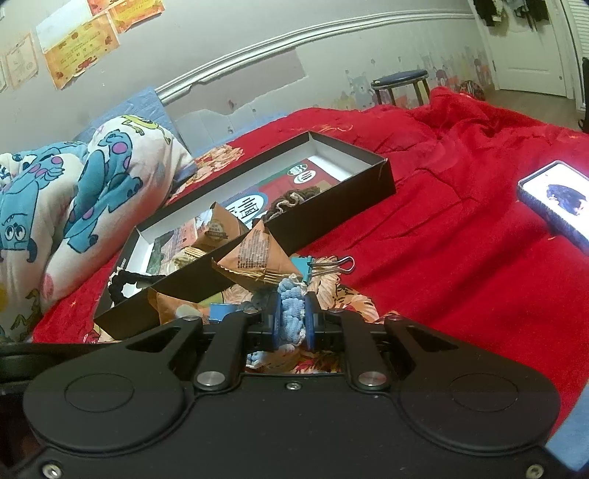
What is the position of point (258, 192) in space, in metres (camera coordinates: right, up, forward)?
(-0.048, 0.054, 0.375)

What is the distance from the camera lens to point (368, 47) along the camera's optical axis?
1.36 m

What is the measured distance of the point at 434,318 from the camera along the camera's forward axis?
4.60 inches

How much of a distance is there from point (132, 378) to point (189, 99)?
1.34 meters

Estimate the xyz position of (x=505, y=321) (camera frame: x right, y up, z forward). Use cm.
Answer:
(10.2, -4.3, 9.7)

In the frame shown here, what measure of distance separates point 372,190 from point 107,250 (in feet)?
1.60

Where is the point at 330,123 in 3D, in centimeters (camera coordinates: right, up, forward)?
(8.0, 23.0, 55.2)

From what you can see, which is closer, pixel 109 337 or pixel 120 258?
pixel 109 337

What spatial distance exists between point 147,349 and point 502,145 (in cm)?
32.4

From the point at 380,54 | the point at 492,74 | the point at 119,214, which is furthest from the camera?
the point at 492,74

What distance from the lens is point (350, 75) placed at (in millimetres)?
1386

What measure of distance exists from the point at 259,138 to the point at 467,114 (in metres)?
0.53

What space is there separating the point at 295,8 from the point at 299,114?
90.4 cm

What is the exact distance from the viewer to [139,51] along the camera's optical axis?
933 millimetres

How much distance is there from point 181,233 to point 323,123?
1.343 ft

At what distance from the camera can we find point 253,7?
3.457 ft

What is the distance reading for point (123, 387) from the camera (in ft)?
0.15

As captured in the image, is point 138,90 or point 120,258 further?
point 138,90

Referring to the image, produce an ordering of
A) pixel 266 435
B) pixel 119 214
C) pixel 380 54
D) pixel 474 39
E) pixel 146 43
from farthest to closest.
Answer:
pixel 474 39
pixel 380 54
pixel 146 43
pixel 119 214
pixel 266 435

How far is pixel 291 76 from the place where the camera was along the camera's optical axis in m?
1.27

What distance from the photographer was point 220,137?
1.25 metres

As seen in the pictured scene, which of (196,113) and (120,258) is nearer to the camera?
(120,258)

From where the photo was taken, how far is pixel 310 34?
1217mm
